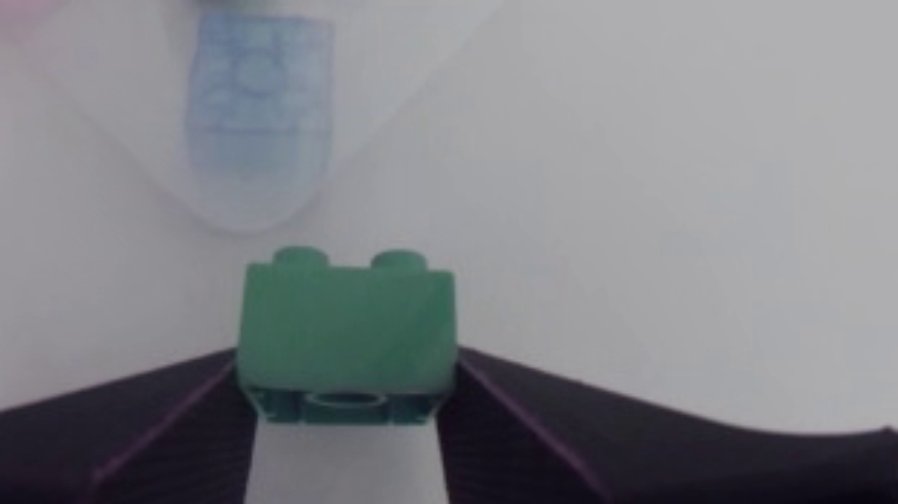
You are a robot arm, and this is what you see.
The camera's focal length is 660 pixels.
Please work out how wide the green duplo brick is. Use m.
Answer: Roughly 0.031 m
